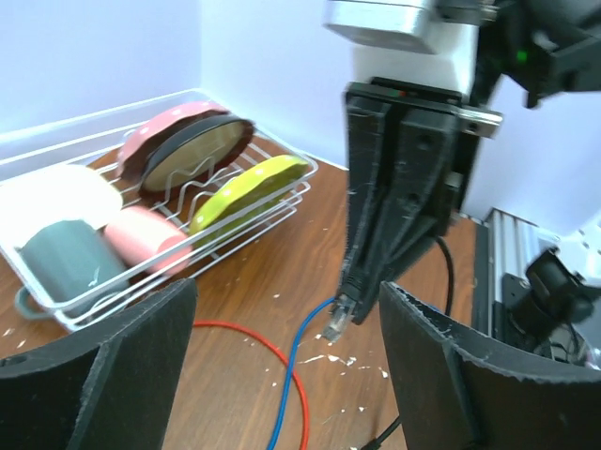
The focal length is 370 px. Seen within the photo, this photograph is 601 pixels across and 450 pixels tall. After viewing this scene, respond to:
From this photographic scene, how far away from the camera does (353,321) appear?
213 millimetres

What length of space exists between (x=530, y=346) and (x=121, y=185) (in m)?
0.686

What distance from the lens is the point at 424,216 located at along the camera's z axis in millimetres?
223

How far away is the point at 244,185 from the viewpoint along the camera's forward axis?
16.58 inches

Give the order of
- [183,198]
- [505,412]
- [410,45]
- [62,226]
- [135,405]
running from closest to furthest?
[505,412] → [135,405] → [410,45] → [62,226] → [183,198]

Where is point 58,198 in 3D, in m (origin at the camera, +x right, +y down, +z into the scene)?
(-0.337, -0.040, 0.492)

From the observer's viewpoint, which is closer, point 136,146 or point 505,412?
point 505,412

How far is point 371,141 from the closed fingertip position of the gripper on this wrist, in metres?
0.092

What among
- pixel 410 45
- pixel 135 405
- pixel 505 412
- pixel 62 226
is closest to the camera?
pixel 505 412

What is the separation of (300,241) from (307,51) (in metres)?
0.402

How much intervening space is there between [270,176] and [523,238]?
0.581m

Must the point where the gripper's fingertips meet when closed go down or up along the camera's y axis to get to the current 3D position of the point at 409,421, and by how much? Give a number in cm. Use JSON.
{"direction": "down", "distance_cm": 3.1}

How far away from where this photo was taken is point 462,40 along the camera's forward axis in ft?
0.536

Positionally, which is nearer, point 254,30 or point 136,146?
point 136,146

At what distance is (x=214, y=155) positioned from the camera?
1.920ft

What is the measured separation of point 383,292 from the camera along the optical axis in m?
0.137

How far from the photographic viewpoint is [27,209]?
1.522 ft

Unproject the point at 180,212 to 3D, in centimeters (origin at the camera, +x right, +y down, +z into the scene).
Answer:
(-20.4, -2.5, 59.2)

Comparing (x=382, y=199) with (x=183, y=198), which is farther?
(x=183, y=198)

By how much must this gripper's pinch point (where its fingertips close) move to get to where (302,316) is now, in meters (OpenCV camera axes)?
(0.003, 0.100, 0.367)

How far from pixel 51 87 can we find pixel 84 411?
619 millimetres

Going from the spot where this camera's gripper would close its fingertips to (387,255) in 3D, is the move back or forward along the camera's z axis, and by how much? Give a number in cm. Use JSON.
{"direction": "forward", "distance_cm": 5.6}

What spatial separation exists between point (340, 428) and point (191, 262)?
0.892 feet

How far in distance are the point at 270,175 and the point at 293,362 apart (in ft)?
0.772

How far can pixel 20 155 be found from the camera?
20.80 inches

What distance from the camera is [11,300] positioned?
447mm

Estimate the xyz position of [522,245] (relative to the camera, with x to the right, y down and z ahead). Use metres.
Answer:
(0.431, 0.034, 0.724)
